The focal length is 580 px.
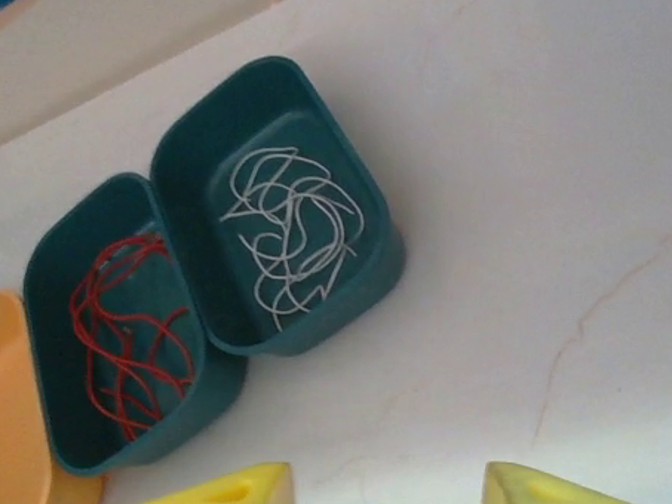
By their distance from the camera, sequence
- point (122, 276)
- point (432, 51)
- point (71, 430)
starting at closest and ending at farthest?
point (71, 430) → point (432, 51) → point (122, 276)

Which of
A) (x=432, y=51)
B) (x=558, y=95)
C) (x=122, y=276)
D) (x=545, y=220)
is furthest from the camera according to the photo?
(x=122, y=276)

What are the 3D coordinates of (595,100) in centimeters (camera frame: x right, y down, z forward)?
(19.1, -11.2, 42.0)

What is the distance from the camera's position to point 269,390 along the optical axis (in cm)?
46.2

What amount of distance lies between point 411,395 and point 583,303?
13.3 centimetres

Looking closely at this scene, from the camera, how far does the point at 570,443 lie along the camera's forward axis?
34.4 centimetres

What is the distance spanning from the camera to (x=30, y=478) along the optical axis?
0.544 metres

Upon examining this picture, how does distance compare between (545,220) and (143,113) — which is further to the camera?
(143,113)

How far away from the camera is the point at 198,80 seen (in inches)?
25.39

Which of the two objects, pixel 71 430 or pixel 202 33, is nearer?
pixel 71 430

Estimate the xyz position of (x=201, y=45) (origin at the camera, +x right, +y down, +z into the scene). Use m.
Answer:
(-0.147, -0.227, 0.667)

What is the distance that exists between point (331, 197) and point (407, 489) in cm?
24.0

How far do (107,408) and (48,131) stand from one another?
39.4 centimetres

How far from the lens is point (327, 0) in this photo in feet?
1.952

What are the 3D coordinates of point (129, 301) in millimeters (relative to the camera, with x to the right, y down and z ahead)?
(-195, 48, 567)

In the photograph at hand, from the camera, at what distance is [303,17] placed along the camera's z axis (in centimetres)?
60.3

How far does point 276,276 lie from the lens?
0.479m

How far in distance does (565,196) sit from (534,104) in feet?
0.275

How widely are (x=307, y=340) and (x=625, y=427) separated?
0.722ft

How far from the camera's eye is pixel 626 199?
38.2 cm

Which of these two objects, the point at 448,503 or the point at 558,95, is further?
the point at 558,95

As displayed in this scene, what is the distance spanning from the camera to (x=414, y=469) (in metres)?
0.384

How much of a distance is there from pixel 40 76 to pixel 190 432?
47.9cm
